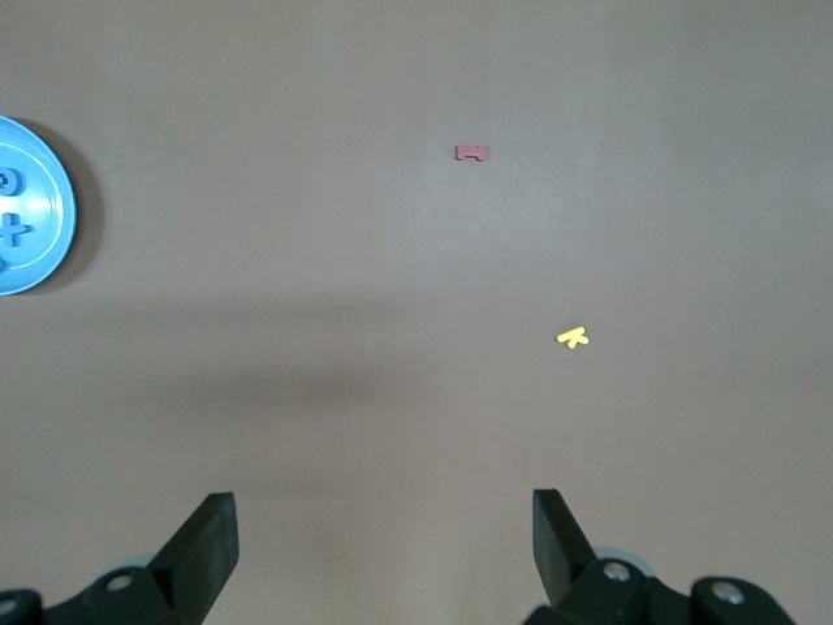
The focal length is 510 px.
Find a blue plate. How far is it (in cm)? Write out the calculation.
Pixel: (38, 246)
Endpoints: (39, 137), (39, 284)
Apparent size = 284 - 137 = 147 px
Actual size ≈ 15.9 cm
Distance from the camera = focal length · actual size / apparent size = 510 · 15.9 / 147 = 55.2 cm
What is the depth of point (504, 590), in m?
0.661
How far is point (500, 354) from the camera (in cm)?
60.8
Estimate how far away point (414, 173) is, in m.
0.570
